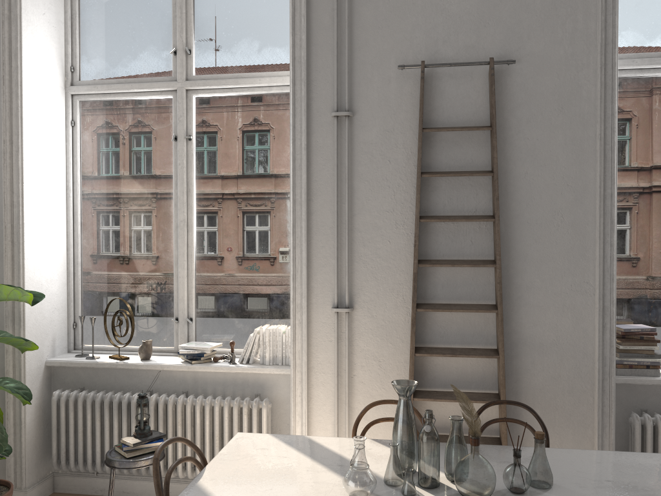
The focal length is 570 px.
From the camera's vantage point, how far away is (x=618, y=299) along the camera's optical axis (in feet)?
12.1

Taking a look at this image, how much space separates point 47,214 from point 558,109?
3.39 metres

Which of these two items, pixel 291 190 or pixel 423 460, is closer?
pixel 423 460

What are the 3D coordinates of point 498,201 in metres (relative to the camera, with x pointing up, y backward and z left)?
(0.29, -3.20, -0.94)

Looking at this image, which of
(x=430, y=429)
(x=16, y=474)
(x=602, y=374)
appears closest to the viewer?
(x=430, y=429)

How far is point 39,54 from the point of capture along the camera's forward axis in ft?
12.8

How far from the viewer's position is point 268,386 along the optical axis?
12.5 feet

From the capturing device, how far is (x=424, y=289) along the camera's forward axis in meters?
3.37

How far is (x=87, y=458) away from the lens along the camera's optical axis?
3.81 metres

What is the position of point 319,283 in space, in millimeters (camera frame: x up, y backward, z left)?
(-183, -3460, 64)

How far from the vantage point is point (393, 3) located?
336 cm

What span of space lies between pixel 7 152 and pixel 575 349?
12.2ft

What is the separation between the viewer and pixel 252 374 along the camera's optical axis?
3.82 m

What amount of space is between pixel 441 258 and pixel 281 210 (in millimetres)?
1235

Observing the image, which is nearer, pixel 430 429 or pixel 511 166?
pixel 430 429

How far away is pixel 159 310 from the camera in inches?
164

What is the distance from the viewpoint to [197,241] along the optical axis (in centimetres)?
410

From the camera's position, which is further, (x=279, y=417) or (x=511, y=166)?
(x=279, y=417)

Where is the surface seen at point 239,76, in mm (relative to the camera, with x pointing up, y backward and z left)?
(1237, -4016, 636)

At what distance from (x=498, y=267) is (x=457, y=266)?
22cm

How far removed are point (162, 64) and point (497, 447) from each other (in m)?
3.34

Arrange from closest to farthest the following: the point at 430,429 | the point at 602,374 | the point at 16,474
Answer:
the point at 430,429, the point at 602,374, the point at 16,474

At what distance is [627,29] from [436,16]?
132 cm
